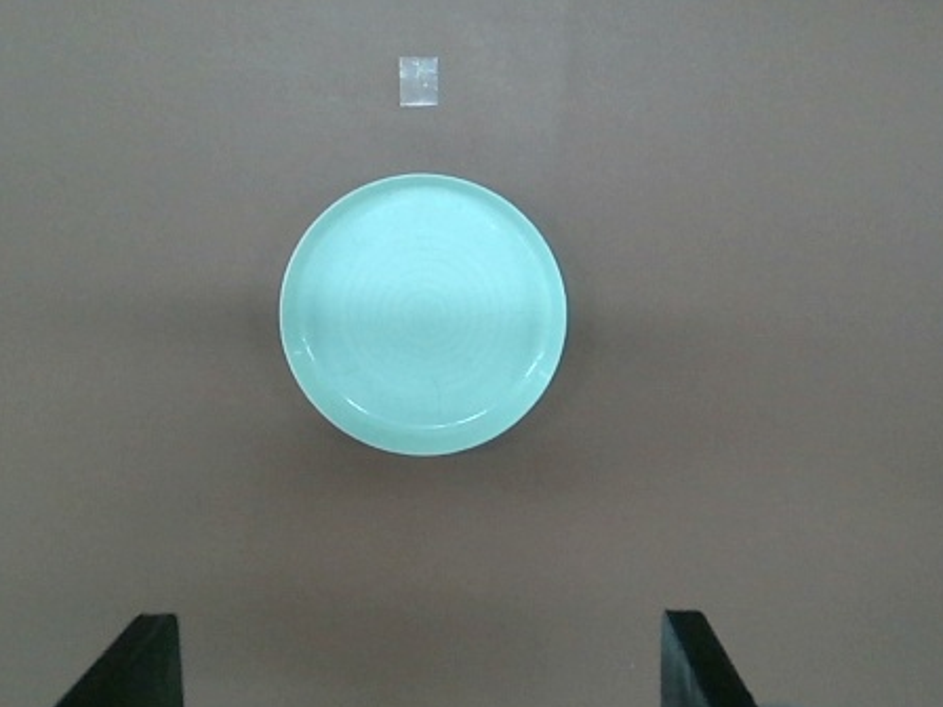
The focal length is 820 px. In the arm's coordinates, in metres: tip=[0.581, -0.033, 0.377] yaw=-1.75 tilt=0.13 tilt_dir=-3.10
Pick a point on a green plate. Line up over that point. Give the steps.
Green plate: pixel (422, 293)
Where the gripper would land: (440, 292)
Offset right in the picture ≈ -0.013 m
Offset up in the picture ≈ -0.001 m
Picture right, in the arm's axes = (cos(yaw), sin(yaw)) = (cos(-1.75), sin(-1.75)) = (-0.178, -0.984)
Picture up, in the arm's axes = (-sin(yaw), cos(yaw)) = (0.984, -0.178)
Move = offset right × picture right + offset up × picture up = -0.013 × (-0.178, -0.984) + (-0.001) × (0.984, -0.178) = (0.001, 0.013) m
Goal = tip + move = (0.581, -0.033) + (0.001, 0.013) = (0.582, -0.020) m
Length of the move = √(0.001² + 0.013²) = 0.013 m
Already lined up (within 0.02 m)? 0.013 < 0.02, so yes
